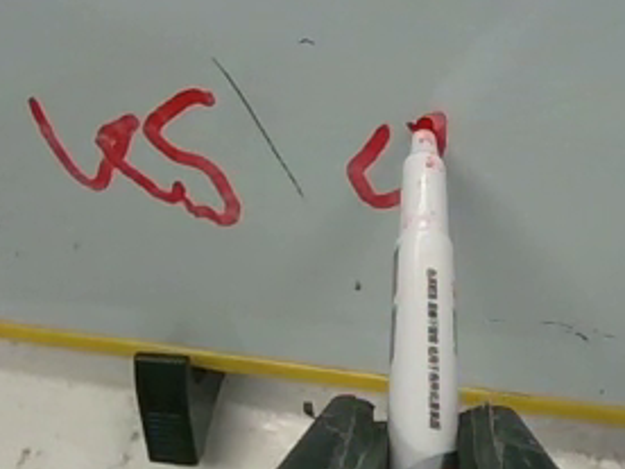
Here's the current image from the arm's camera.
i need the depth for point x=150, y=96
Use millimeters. 205 millimeters
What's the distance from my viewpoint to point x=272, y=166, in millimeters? 207 millimeters
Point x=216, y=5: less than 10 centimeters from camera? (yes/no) No
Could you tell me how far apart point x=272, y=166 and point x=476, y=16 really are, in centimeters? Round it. 6 centimeters
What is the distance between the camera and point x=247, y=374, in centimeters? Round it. 27 centimeters
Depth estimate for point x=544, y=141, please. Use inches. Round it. 7 inches
